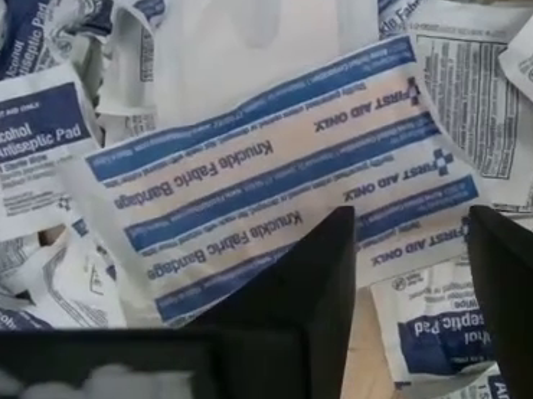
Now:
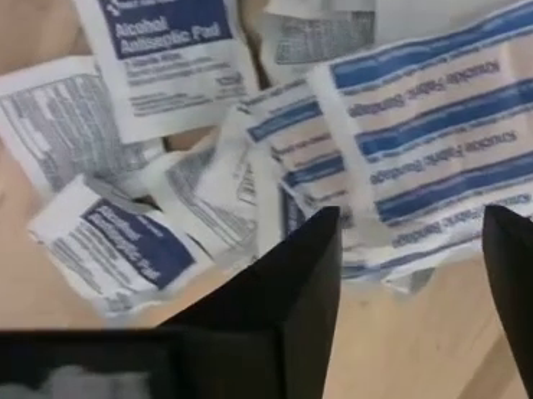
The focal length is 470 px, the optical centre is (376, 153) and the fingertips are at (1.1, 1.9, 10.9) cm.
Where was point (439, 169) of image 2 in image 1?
[225, 258]
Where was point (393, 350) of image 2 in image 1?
out of view
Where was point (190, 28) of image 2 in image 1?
[54, 131]
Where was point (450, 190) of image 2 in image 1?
[238, 280]
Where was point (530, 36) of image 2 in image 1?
[299, 115]
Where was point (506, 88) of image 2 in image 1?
[283, 168]
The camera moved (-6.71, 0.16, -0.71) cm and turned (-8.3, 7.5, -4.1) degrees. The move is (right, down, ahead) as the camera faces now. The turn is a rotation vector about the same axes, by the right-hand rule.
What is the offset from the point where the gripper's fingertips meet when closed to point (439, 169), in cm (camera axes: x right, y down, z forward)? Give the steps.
In image 1: (225, 258)
Lens distortion: small
Corrected for the turn = (225, 258) rotated by (8.3, -7.5, 4.1) degrees = (153, 178)
Shift in x = 153 - 439 = -286 px
Pixels from centre = 153 - 376 = -223 px
Depth = (focal length * move right - pixels from centre * move ahead) / shift = (470 * (-6.71) - (-223) * (-0.71)) / (-286) = (-3153.7 - 158.33) / (-286) = -3312.03 / (-286) = 11.6 cm
Right of the camera = (x - centre x) * depth / focal length = (439 - 376) * 11.6 / 470 = 1.6 cm
Down from the camera = (y - centre y) * depth / focal length = (169 - 153) * 11.6 / 470 = 0.4 cm
From the fingertips = (right, down, depth) - fingertips = (1.6, 0.4, 11.6) - (1.1, 1.9, 10.9) = (0.5, -1.5, 0.7) cm
Would the fingertips close on that exact spot? maybe
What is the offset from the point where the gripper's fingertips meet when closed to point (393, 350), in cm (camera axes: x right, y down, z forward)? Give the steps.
In image 1: out of view, so can't triangulate
Depth by eye ≈ 16.0 cm
Right of the camera = (x - centre x) * depth / focal length = (393 - 376) * 16.0 / 470 = 0.6 cm
Down from the camera = (y - centre y) * depth / focal length = (350 - 153) * 16.0 / 470 = 6.7 cm
From the fingertips = (right, down, depth) - fingertips = (0.6, 6.7, 16.0) - (1.1, 1.9, 10.9) = (-0.5, 4.8, 5.1) cm
Would the fingertips close on that exact spot? no
